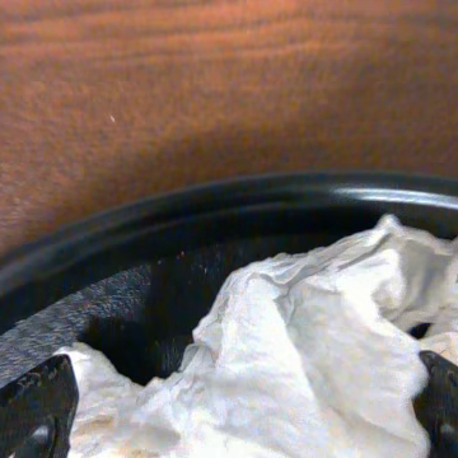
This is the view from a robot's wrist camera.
The left/right displacement of the black tray seen at 140,261 relative to the tool tip is 3 cm to the left.
On the wrist cam picture, the black tray seen at 140,261 is away from where the fingers aim, vertically, by 1 cm up.
In the gripper's forward direction, the gap from the tips to the black tray seen at 140,261 measures 3 cm.
